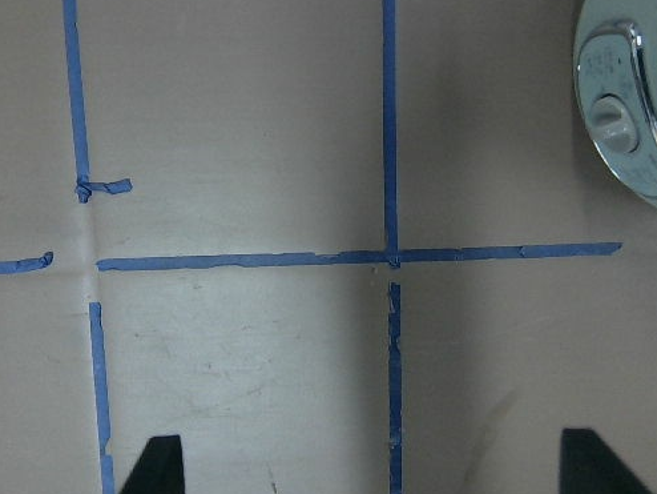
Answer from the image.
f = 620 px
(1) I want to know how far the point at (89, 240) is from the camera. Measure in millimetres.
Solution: around 479 mm
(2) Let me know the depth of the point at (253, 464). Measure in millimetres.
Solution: around 516 mm
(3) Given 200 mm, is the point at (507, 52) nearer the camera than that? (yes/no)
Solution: no
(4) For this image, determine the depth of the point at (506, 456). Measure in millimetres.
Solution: around 522 mm
